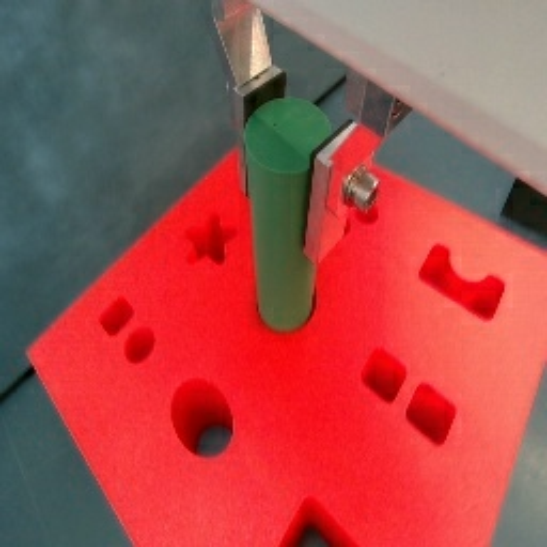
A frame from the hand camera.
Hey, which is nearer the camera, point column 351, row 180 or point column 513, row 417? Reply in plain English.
Of the two, point column 351, row 180 and point column 513, row 417, the one nearest the camera is point column 351, row 180.

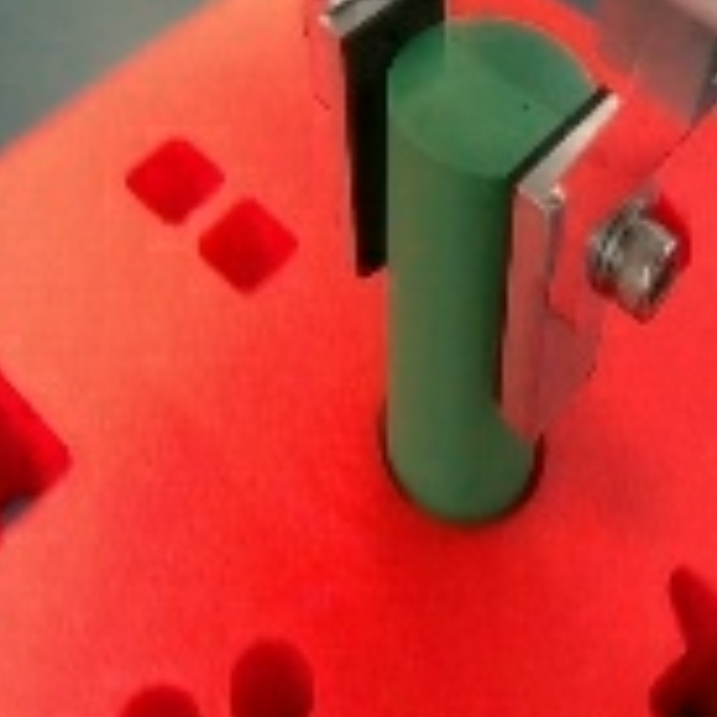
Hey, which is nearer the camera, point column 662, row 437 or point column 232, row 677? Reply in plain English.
Of the two, point column 662, row 437 and point column 232, row 677, the one nearest the camera is point column 232, row 677.

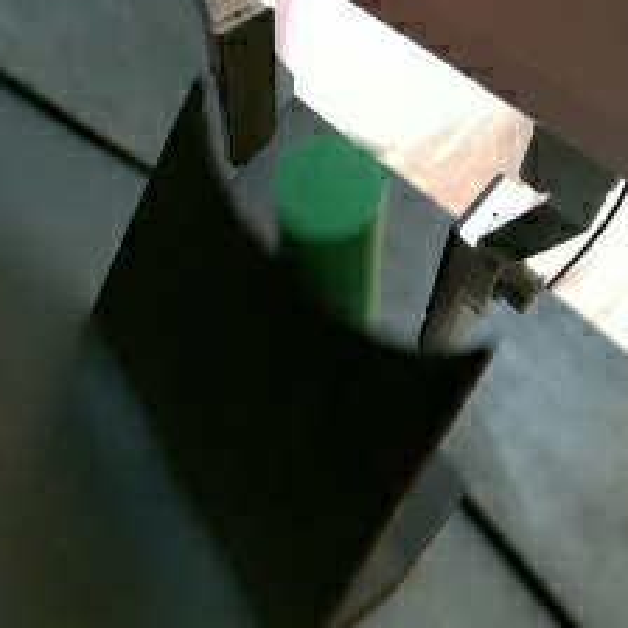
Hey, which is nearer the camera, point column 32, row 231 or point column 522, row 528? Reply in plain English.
Of the two, point column 32, row 231 and point column 522, row 528, the one nearest the camera is point column 32, row 231.

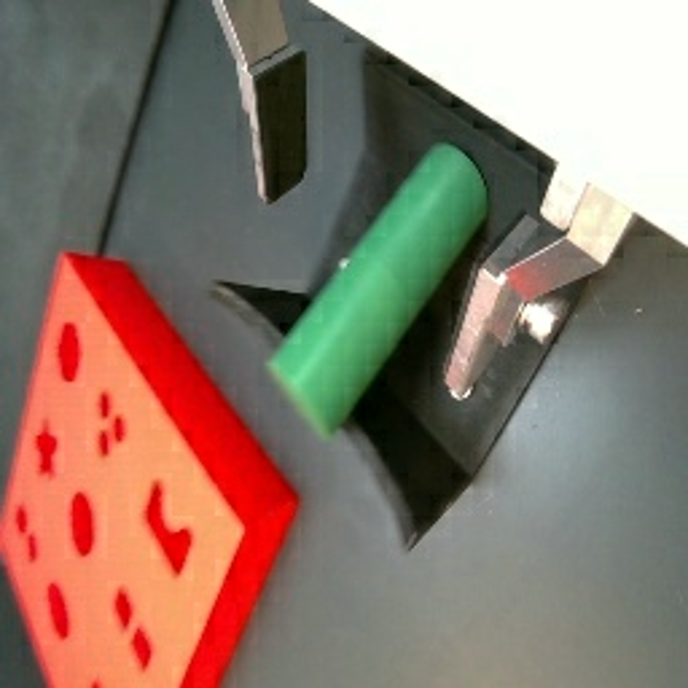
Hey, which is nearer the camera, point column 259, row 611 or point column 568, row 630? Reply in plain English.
Of the two, point column 259, row 611 and point column 568, row 630, the one nearest the camera is point column 568, row 630.

